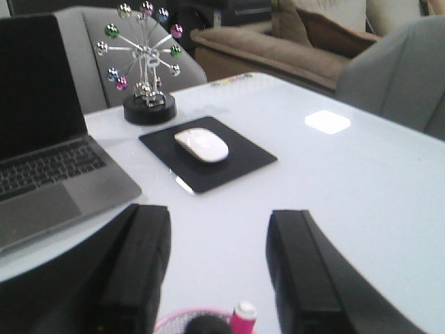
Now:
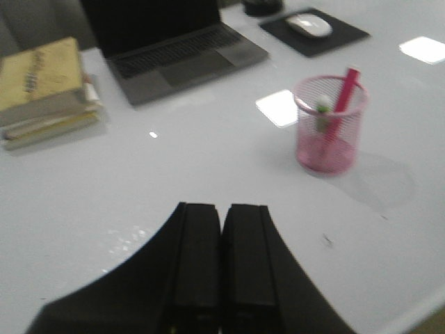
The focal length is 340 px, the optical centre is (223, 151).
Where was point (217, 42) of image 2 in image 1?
[70, 167]
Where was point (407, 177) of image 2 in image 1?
out of view
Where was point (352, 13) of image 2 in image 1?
[254, 125]
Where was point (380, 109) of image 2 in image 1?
hidden
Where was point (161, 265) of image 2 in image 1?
on the gripper
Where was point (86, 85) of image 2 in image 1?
out of view
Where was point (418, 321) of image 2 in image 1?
out of view
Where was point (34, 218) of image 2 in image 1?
out of view
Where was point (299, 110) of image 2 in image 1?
out of view
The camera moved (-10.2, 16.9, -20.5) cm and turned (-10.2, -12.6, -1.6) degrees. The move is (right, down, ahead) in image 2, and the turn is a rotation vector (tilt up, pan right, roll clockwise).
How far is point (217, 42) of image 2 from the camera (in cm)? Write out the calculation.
Match in image 1: (70, 167)
Lens distortion: small
With the camera's turn undone = (70, 167) rotated by (10.2, 12.6, 1.6) degrees = (153, 104)
Disparity in x = 153 - 217 = -64 px
Pixels from centre = 153 - 223 = -70 px
Depth = (focal length · move right - pixels from centre · move ahead) / disparity = (340 · (-10.2) - (-70) · (-20.5)) / (-64) = (-3468 - 1435) / (-64) = -4903 / (-64) = 76.6 cm
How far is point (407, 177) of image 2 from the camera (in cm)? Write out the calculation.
Match in image 1: out of view, so can't triangulate
Estimated depth ≈ 43.5 cm
